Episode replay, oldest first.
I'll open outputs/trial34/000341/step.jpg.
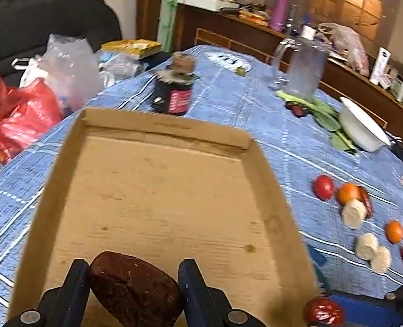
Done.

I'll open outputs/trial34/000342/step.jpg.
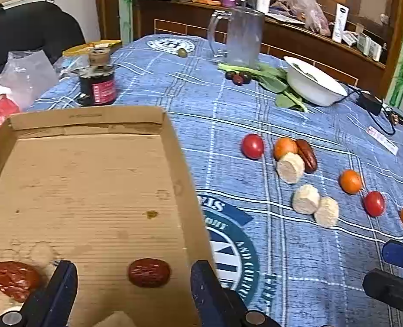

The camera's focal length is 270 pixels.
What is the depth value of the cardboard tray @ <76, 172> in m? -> 0.260
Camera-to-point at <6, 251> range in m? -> 0.169
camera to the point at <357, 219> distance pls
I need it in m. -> 0.291
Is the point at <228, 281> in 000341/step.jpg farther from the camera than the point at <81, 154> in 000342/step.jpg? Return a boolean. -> False
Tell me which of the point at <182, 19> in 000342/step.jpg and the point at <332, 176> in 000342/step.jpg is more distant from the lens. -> point at <182, 19> in 000342/step.jpg
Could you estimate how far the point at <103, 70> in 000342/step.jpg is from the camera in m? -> 0.373
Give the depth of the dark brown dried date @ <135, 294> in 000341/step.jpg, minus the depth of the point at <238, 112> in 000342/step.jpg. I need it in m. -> -0.322
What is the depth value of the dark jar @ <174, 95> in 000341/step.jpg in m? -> 0.367
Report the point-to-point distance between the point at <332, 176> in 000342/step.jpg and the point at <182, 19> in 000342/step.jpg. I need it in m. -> 1.065
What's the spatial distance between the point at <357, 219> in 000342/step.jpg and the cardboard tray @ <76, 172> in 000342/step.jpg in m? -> 0.337
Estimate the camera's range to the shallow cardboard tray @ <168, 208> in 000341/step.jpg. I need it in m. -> 0.238
